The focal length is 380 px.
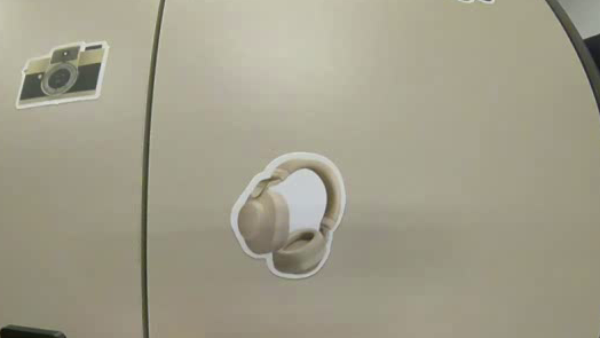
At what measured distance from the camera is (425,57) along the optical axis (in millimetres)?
179

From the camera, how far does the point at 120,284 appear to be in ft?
0.444

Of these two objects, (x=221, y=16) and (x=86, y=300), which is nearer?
(x=86, y=300)

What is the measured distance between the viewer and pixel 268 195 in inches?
5.92

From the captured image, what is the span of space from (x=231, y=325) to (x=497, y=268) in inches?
5.08

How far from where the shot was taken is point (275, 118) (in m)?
0.160

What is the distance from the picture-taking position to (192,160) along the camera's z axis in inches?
5.94

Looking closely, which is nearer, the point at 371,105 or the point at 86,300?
the point at 86,300

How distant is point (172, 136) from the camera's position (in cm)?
15.3

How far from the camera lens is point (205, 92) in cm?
16.0

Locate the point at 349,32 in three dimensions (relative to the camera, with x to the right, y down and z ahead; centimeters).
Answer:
(2.8, -8.1, 17.8)

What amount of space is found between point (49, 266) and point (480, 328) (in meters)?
0.207

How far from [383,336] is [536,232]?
4.07 inches

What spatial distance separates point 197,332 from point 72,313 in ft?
0.198

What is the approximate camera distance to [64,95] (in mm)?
154

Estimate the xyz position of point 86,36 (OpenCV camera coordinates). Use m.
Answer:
(-0.105, -0.091, 0.165)

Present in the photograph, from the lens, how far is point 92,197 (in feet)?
0.469

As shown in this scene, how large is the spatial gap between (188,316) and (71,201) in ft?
0.262

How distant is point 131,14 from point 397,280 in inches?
7.87

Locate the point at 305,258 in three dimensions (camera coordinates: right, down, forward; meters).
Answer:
(0.003, 0.041, 0.146)
